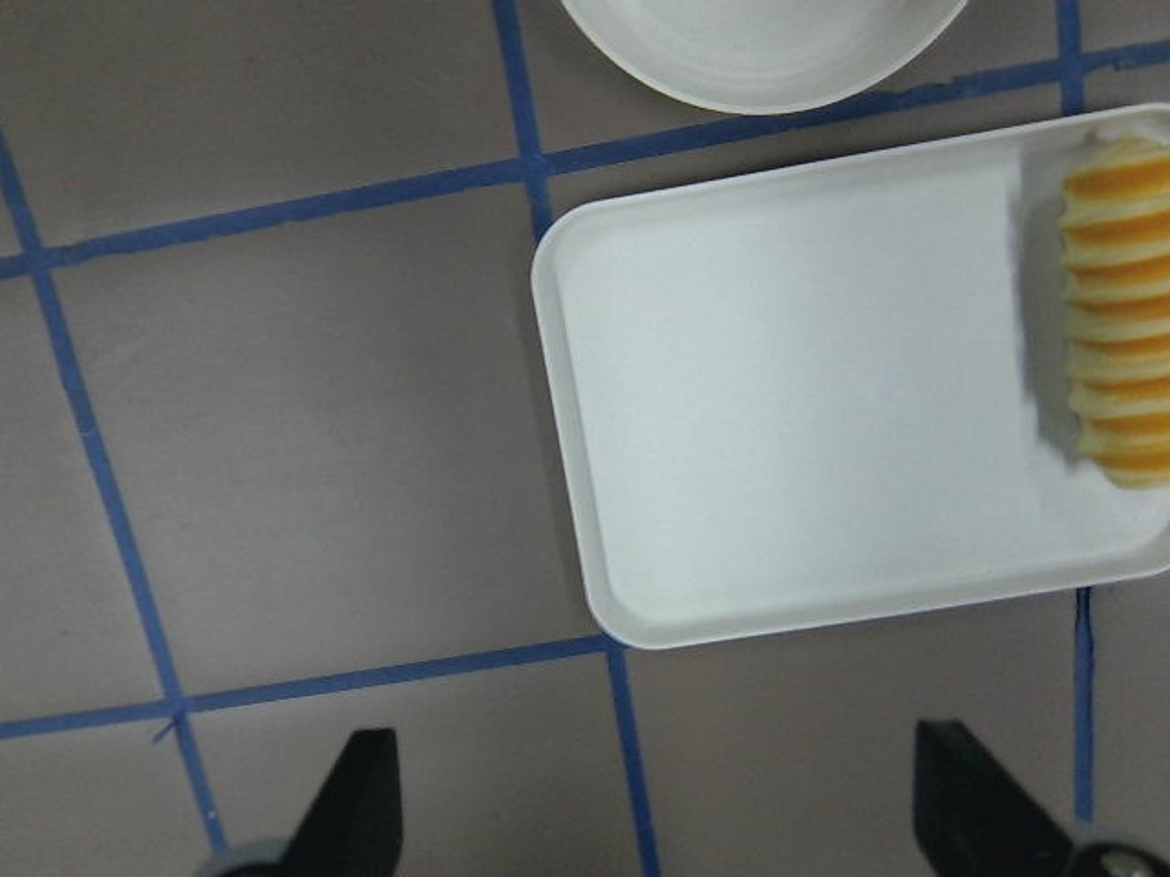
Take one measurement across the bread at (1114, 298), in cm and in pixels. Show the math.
True size ~ 15.2 cm
Edges: (1114, 139), (1114, 483)
Size in pixels = 483 - 139 = 344 px
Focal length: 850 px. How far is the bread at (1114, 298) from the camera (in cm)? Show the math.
Depth = focal length * true size / size in pixels = 850 * 15.2 / 344 = 37.6 cm
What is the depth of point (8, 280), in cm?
40.1
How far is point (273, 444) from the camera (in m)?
0.420
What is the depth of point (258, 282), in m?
0.400
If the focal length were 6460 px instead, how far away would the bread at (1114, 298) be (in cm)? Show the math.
Depth = focal length * true size / size in pixels = 6460 * 15.2 / 344 = 285.4 cm
